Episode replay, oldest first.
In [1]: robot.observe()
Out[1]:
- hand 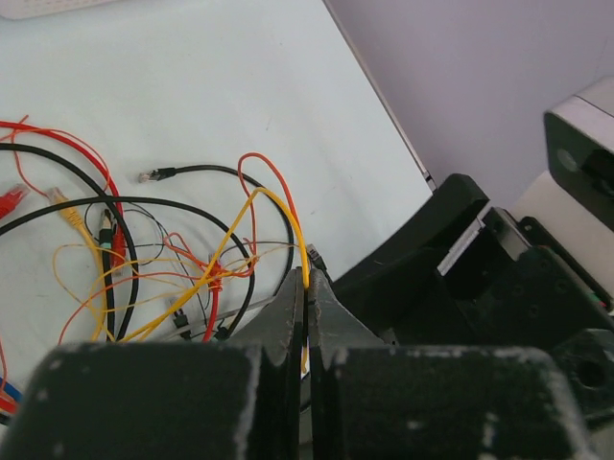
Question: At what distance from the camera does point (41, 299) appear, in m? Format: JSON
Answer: {"answer_m": 0.345}

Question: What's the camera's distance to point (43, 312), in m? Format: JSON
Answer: {"answer_m": 0.343}

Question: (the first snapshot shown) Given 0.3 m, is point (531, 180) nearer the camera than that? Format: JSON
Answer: {"answer": false}

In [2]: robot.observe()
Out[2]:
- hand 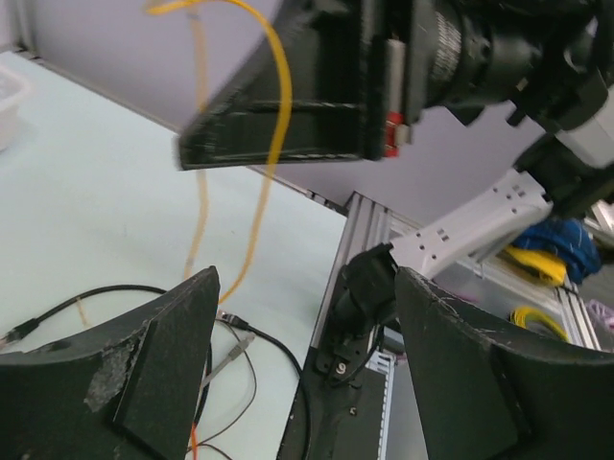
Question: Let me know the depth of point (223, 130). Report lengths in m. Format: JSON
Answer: {"answer_m": 0.155}

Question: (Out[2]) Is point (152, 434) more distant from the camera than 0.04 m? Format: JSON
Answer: {"answer": true}

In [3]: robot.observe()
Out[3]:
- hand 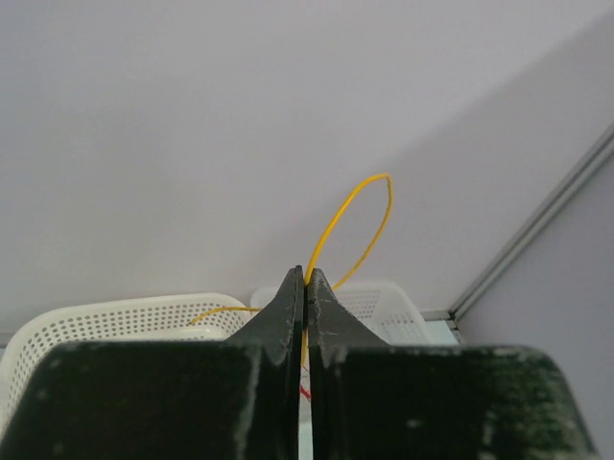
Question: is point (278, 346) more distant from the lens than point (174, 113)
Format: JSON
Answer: {"answer": false}

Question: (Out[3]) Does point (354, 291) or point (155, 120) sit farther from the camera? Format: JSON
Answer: {"answer": "point (354, 291)"}

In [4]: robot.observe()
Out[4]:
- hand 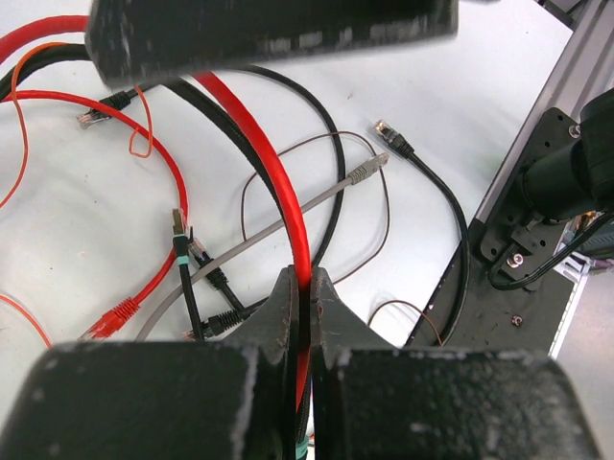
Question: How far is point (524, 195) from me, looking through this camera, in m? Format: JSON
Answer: {"answer_m": 0.353}

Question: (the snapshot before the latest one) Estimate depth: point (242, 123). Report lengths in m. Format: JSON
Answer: {"answer_m": 0.469}

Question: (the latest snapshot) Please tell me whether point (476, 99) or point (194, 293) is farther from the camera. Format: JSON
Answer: {"answer": "point (476, 99)"}

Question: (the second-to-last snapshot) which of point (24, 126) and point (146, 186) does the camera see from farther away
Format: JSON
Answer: {"answer": "point (146, 186)"}

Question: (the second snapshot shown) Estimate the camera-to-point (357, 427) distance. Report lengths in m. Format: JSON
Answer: {"answer_m": 0.465}

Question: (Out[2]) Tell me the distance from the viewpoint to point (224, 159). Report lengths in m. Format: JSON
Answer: {"answer_m": 0.159}

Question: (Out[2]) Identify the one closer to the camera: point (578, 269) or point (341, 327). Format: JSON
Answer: {"answer": "point (341, 327)"}

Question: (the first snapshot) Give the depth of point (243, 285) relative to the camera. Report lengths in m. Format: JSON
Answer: {"answer_m": 0.460}

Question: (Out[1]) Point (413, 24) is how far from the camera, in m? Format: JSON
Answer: {"answer_m": 0.654}

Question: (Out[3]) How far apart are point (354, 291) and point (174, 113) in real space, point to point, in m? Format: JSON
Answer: {"answer_m": 0.505}

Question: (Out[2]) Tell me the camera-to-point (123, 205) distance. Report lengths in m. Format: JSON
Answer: {"answer_m": 0.556}

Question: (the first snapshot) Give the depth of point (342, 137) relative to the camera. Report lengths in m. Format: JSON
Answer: {"answer_m": 0.613}

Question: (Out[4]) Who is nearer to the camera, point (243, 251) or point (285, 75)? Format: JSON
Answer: {"answer": "point (243, 251)"}

